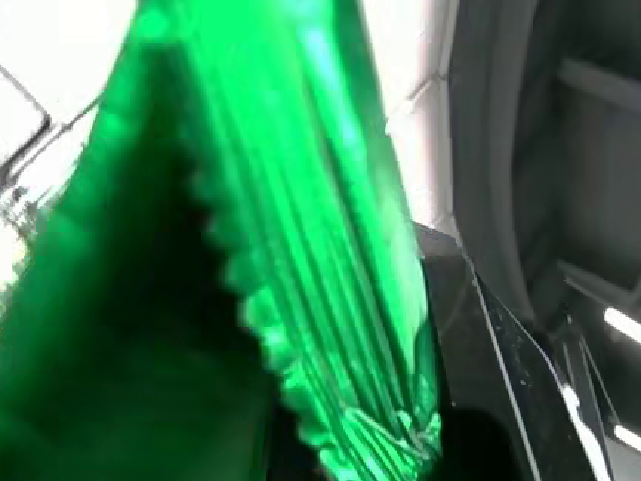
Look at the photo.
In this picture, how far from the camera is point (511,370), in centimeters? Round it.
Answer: 6
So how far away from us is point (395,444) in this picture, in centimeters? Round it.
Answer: 6
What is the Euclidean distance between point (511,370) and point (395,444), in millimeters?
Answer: 14
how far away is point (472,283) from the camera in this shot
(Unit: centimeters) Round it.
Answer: 7
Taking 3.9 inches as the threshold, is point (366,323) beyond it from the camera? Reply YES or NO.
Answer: NO
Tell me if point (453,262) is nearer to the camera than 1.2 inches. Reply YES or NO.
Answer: NO
